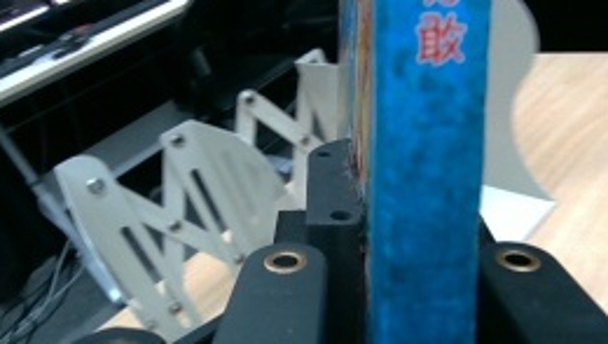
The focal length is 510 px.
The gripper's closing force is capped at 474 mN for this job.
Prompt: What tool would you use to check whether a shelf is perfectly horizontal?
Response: A spirit level.

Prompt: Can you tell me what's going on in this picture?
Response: A black gripper is around a blue book-like object with red Chinese characters, with pale linked metal arms, a wooden surface and some cables behind it.

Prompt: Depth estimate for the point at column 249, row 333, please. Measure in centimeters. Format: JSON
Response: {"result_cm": 6.1}

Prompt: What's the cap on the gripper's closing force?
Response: The closing force is capped at 474 mN.

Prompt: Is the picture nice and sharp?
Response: No, it's rather soft and blurry.

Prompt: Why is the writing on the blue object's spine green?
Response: It isn't green; it's red with pale edges.

